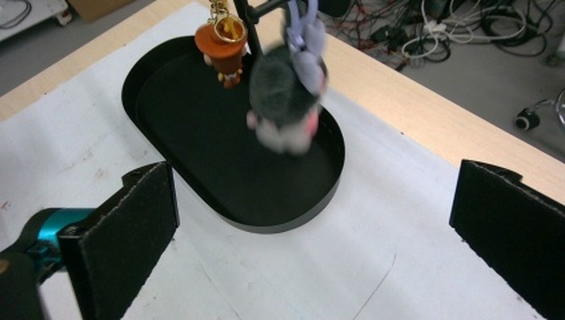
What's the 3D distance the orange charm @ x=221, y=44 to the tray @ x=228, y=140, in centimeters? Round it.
Approximately 13 cm.

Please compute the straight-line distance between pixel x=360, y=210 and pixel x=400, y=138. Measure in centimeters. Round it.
About 9 cm apart.

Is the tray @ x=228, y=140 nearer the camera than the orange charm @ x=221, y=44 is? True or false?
false

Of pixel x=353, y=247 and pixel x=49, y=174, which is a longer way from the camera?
It would be pixel x=49, y=174.

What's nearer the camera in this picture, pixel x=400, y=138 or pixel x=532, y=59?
Pixel x=400, y=138 is in front.

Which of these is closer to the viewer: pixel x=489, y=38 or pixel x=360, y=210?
Pixel x=360, y=210, it seems.

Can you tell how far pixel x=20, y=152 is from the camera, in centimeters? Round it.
I'd say 36 cm.

